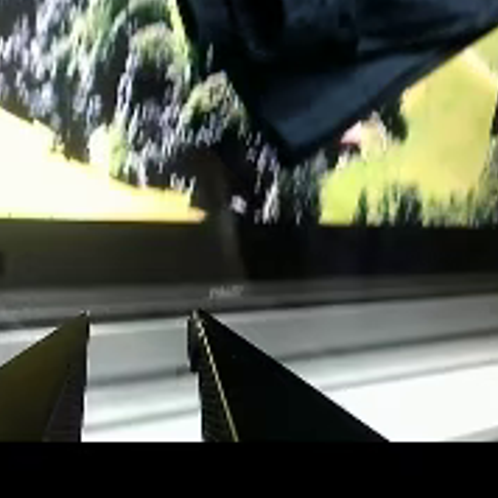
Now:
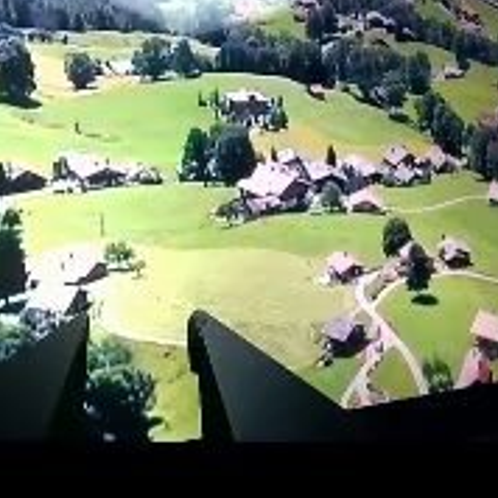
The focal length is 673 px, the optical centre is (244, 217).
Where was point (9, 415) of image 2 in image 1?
on the gripper
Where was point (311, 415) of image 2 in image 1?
on the gripper
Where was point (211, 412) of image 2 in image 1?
on the gripper
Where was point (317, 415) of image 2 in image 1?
on the gripper
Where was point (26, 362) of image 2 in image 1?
on the gripper
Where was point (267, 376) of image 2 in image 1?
on the gripper
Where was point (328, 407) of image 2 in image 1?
on the gripper
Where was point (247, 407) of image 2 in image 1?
on the gripper
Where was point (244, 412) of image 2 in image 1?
on the gripper
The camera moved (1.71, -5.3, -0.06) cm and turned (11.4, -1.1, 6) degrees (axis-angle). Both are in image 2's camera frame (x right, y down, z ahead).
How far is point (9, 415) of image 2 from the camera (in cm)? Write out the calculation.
Match in image 1: it moves with the camera, so can't triangulate
Depth ≈ 10.4 cm
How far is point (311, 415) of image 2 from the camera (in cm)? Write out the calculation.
Match in image 1: it moves with the camera, so can't triangulate
Depth ≈ 10.8 cm
